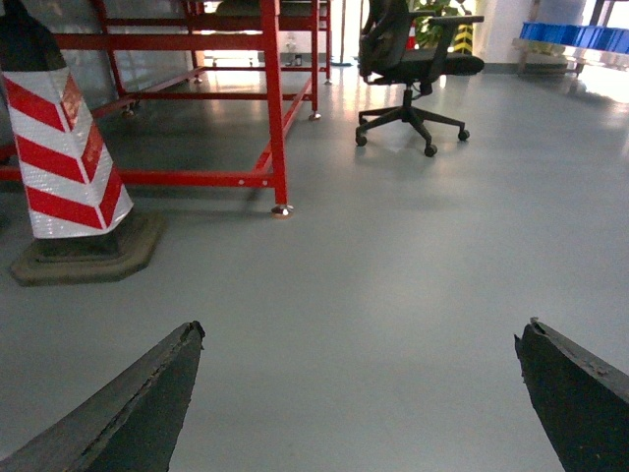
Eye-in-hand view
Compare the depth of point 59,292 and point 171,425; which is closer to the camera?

The closer one is point 171,425.

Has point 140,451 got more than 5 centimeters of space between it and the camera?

Yes.

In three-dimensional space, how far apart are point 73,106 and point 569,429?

Looks like 121.1 centimeters.

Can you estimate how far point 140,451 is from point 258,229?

Somewhere around 125.2 centimeters.

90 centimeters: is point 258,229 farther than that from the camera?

Yes.

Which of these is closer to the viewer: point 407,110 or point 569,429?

Point 569,429, it seems.

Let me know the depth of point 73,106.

The camera is 100.1 centimeters from point 73,106.

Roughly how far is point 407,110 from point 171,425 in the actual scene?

approx 217.7 centimeters

